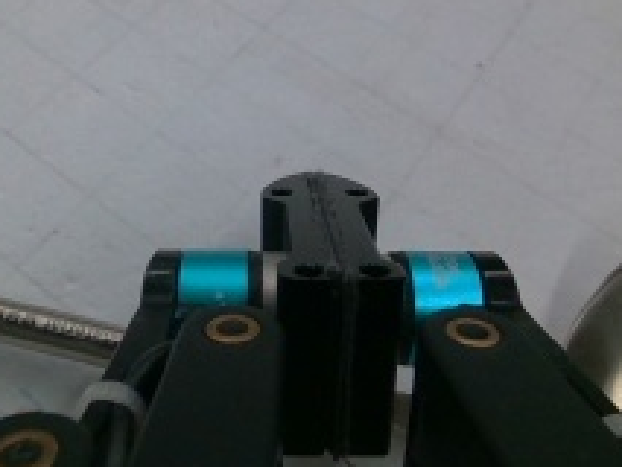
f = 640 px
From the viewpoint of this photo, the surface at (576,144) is 14.7 cm away.
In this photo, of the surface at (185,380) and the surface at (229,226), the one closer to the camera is the surface at (185,380).
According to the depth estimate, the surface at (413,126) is 14.2 cm from the camera.
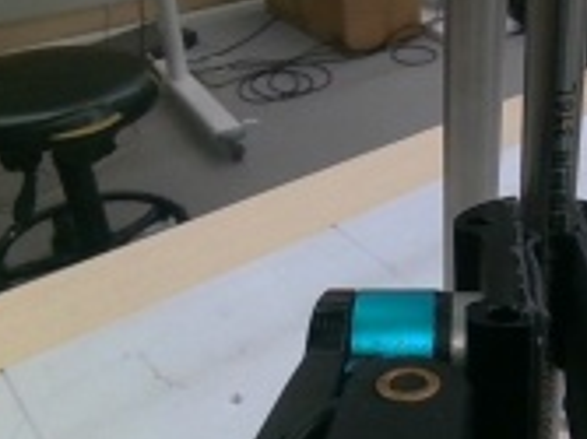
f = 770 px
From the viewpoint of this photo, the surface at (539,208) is 9.9 cm away.
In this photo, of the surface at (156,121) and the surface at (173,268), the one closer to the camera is the surface at (173,268).
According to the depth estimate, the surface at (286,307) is 43.7 cm from the camera.
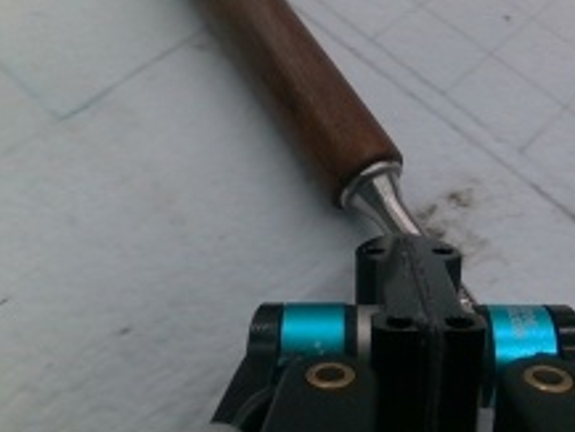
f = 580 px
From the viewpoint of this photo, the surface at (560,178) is 12.6 cm away.
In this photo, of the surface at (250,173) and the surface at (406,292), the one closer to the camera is the surface at (406,292).
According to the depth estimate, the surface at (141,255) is 11.6 cm from the camera.
